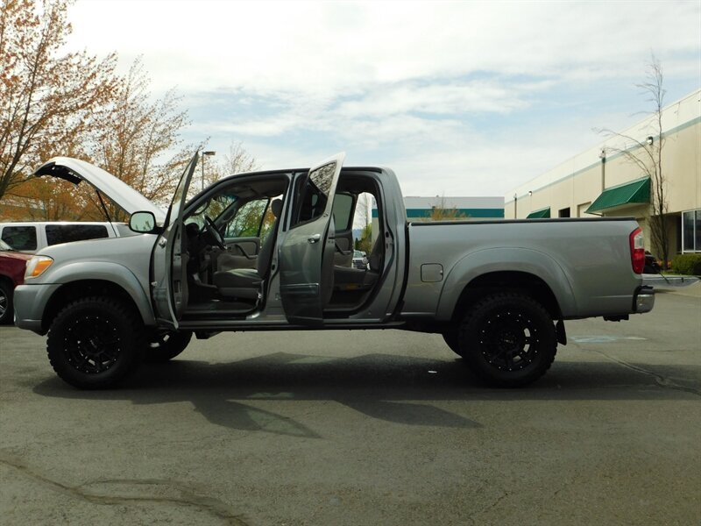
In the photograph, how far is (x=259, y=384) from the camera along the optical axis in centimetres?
704

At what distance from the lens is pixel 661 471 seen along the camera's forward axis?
4.20 meters

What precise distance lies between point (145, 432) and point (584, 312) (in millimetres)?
4031

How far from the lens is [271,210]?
24.7ft

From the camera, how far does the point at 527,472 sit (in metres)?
4.18

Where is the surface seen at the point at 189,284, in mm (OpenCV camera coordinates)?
(-1586, 212, 7004)

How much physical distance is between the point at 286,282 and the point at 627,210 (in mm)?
33246

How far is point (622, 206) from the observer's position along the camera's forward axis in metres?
34.5

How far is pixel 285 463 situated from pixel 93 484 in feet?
3.69

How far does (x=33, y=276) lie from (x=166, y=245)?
5.27ft

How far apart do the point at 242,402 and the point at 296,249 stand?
4.67 ft

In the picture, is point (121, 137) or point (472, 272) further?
point (121, 137)

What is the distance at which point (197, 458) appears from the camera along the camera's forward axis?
4.54m

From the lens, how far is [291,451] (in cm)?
467

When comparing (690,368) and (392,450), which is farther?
(690,368)

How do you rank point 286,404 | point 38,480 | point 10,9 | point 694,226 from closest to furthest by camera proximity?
point 38,480, point 286,404, point 10,9, point 694,226

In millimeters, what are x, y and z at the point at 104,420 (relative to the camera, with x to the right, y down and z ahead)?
(-1928, 1234, 5570)

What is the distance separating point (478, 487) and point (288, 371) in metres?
4.08

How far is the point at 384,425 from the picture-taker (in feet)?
17.6

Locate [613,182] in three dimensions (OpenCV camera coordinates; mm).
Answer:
(13769, -4192, 37125)

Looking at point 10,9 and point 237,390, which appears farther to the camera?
point 10,9

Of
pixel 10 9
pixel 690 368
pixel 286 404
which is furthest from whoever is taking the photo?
pixel 10 9

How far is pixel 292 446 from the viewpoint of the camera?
4797mm
